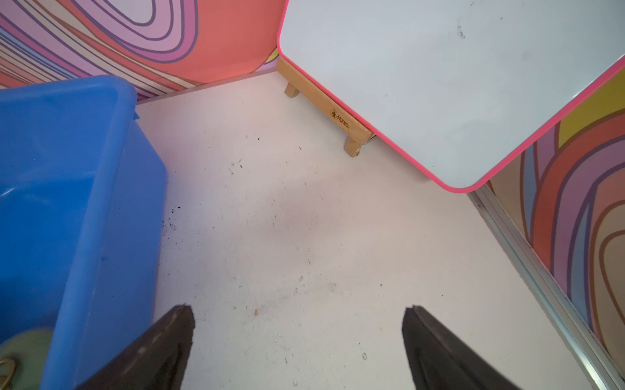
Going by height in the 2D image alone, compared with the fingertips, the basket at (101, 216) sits higher.
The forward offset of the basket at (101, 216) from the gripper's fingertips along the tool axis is 0.087 metres.
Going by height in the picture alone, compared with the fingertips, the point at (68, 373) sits lower.
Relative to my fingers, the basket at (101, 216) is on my left.
